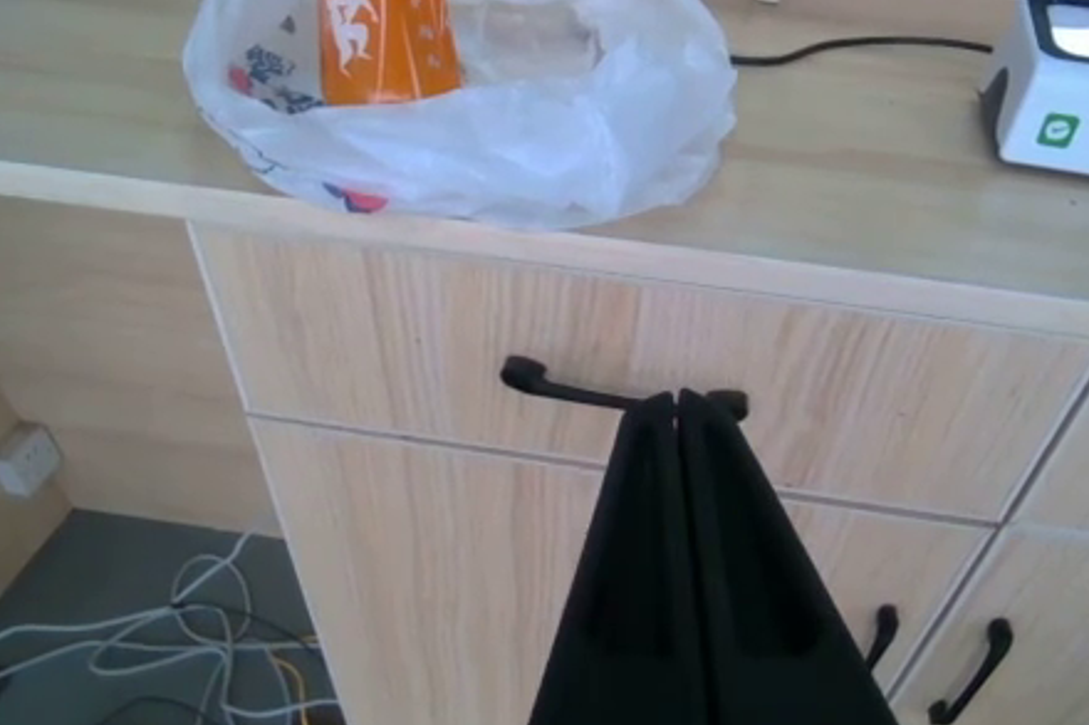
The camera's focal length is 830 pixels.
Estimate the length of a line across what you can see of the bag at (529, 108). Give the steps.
Physical size ≈ 22.8 cm
Edges: (201, 108), (731, 108)
Apparent size = 731 - 201 = 530 px
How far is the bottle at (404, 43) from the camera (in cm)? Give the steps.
Physical size ≈ 6.2 cm
Edges: (323, 48), (454, 41)
Apparent size = √((454 - 323)² + (48 - 41)²) = 131 px
Depth = focal length × physical size / apparent size = 830 × 6.2 / 131 = 39.3 cm
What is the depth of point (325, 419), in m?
0.49
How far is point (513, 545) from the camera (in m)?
0.55
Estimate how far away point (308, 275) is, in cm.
41.8
